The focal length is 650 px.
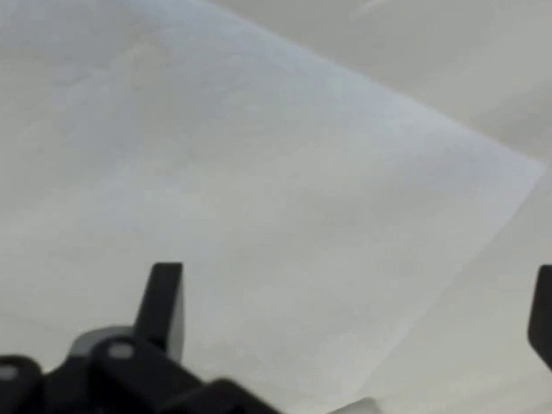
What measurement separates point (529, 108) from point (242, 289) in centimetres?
15.6

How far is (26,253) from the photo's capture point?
29.2 cm

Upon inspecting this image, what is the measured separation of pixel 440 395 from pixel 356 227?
0.148 meters

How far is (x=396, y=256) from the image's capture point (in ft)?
1.078

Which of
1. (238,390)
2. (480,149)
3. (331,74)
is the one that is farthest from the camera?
(480,149)

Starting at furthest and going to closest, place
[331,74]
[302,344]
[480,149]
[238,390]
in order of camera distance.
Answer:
[302,344], [480,149], [331,74], [238,390]

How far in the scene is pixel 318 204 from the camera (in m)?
0.303

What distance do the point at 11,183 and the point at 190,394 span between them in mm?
205

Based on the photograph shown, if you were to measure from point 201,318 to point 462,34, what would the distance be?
181 millimetres

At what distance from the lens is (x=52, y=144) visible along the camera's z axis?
263mm

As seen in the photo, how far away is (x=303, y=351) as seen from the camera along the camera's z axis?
0.358m

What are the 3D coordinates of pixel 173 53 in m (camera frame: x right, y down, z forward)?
(-0.040, -0.060, 0.250)

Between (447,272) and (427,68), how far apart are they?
0.116 metres

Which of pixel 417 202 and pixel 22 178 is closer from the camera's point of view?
pixel 22 178

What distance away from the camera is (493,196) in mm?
317

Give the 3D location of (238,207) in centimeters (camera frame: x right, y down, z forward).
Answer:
(-1.7, 0.0, 29.6)

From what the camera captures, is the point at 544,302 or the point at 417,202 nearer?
the point at 544,302

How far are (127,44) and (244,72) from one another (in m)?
0.047

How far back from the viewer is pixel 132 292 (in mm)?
314

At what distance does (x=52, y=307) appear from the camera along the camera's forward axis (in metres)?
0.312

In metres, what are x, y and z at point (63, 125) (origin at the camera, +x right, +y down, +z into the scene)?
(-0.087, -0.033, 0.259)

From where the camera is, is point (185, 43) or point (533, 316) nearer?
point (533, 316)

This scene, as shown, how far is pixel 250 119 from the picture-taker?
0.272m
